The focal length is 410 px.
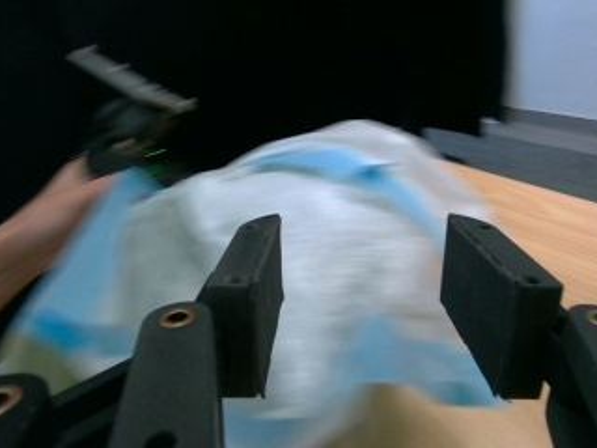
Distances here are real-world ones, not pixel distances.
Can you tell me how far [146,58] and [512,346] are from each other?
1.231 metres

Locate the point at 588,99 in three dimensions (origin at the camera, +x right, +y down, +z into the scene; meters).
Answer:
(1.154, -0.494, 1.522)

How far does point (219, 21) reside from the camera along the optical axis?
1174 mm

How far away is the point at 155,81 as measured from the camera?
1.150m

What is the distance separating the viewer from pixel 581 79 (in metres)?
1.509

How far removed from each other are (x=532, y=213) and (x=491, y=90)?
1.577 m

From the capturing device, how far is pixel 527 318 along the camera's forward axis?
0.226 ft

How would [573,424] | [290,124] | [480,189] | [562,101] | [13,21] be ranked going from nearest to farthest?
[573,424], [480,189], [13,21], [290,124], [562,101]

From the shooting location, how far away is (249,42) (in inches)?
48.66

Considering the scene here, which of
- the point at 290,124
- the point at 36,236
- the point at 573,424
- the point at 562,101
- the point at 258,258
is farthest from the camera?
the point at 562,101

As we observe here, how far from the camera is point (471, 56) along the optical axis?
4.285ft

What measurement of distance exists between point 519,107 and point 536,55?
0.244 meters

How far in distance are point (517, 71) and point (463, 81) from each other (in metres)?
0.517

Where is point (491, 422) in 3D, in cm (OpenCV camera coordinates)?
(14.8, 15.2, 29.9)

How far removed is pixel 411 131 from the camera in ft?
5.424

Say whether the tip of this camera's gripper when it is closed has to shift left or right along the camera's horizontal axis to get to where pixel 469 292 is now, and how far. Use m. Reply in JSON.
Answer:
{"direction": "right", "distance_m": 0.020}

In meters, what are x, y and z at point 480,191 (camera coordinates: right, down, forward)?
(0.244, -0.044, 0.526)

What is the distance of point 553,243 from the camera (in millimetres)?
419

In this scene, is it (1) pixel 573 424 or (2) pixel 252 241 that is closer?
(1) pixel 573 424

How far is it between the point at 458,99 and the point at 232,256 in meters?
1.556

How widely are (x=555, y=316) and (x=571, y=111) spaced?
1.935 m

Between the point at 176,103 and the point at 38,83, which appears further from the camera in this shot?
the point at 38,83

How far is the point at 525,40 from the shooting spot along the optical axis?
160.2 cm

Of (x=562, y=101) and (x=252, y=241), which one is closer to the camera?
(x=252, y=241)

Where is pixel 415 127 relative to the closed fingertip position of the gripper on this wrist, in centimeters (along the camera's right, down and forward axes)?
(46.3, -40.1, 152.3)

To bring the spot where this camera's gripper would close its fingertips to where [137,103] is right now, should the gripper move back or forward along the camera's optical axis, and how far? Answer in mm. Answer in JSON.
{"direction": "forward", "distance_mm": 225}

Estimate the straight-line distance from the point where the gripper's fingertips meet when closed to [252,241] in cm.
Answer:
3.3
